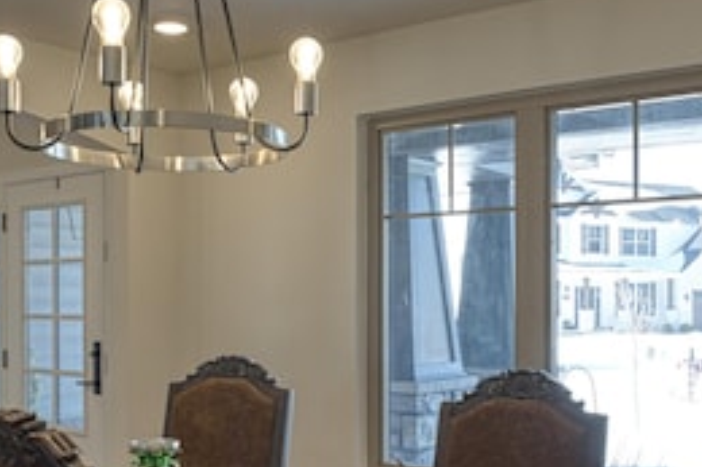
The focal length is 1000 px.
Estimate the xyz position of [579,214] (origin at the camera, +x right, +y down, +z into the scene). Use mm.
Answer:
(840, -62, 3706)

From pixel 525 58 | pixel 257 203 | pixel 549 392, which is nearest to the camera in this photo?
pixel 549 392

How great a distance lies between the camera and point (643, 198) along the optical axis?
355 centimetres

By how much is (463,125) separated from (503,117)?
0.19 metres

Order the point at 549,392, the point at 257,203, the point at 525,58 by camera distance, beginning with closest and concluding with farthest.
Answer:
the point at 549,392, the point at 525,58, the point at 257,203

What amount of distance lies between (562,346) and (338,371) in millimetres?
992

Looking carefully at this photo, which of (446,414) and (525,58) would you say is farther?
(525,58)

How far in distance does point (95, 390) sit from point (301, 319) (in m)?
1.18

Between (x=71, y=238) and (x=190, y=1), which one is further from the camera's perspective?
(x=71, y=238)

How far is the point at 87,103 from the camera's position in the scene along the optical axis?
4386 mm

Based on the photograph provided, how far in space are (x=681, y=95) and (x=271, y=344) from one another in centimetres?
200

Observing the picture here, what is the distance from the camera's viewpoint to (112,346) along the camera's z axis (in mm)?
4690

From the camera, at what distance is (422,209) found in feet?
13.6

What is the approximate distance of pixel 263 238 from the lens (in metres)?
4.50

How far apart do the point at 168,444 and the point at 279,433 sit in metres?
0.63

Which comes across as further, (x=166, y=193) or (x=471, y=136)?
(x=166, y=193)

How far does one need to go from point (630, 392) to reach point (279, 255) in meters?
1.67

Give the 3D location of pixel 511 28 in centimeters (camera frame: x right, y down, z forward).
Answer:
(60, -75, 383)

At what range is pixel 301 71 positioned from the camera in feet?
7.71

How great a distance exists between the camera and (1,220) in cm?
560

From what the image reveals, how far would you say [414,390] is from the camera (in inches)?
161

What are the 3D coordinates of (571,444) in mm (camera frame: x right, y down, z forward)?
(545, 522, 2421)

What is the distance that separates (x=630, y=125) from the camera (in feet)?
11.9
